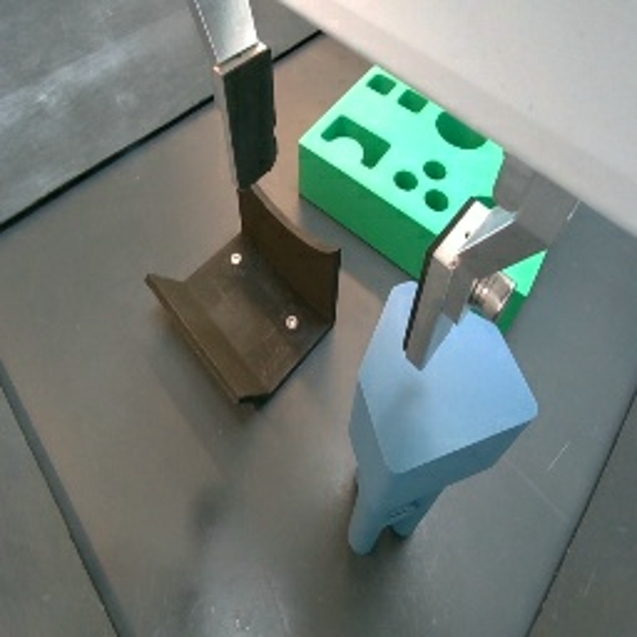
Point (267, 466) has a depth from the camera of 28.7 cm.
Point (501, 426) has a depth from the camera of 14.2 cm.
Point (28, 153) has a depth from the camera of 39.0 cm.
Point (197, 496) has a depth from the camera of 27.7 cm.
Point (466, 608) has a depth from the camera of 24.9 cm.
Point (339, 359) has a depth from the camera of 32.8 cm.
